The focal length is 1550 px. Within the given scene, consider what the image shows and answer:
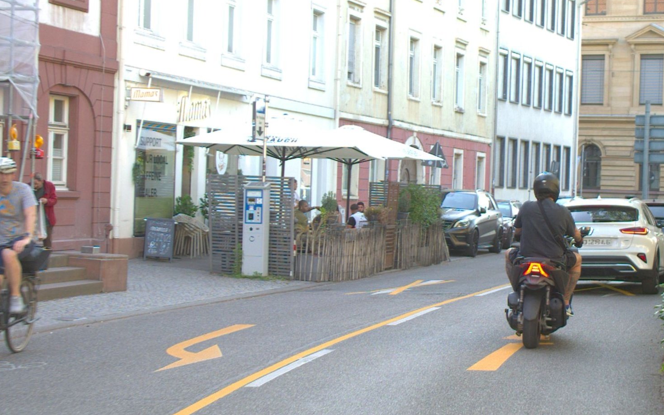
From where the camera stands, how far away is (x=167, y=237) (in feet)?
98.7

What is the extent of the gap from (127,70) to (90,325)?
38.0 feet

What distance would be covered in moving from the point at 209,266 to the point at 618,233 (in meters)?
9.04

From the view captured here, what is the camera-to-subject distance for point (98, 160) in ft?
92.0

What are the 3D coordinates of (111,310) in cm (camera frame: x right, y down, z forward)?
(-284, 133, 1997)

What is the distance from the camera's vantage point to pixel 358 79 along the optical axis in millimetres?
44287

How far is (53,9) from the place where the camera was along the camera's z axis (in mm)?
21622

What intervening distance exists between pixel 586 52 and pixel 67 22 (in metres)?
48.2

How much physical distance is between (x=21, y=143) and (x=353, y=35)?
63.2 ft

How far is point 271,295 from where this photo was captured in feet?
79.1

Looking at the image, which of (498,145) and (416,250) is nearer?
(416,250)

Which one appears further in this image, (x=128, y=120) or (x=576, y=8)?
(x=576, y=8)

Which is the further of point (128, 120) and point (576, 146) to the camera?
point (576, 146)

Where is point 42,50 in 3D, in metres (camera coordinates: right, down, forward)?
(-3.98, -2.15, 21.26)

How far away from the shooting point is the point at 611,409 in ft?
35.9

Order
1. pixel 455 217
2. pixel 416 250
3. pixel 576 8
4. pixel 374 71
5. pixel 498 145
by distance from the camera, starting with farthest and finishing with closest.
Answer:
pixel 576 8 → pixel 498 145 → pixel 374 71 → pixel 455 217 → pixel 416 250

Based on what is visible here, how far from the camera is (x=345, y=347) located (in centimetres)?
1538

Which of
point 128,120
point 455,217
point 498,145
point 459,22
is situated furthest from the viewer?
point 498,145

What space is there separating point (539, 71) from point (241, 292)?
42.9 m

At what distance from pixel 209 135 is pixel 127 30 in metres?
2.49

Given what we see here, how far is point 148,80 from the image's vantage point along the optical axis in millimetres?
29891

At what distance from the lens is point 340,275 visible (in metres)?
27.8

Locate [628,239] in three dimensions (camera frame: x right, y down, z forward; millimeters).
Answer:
(4407, 475, 23025)
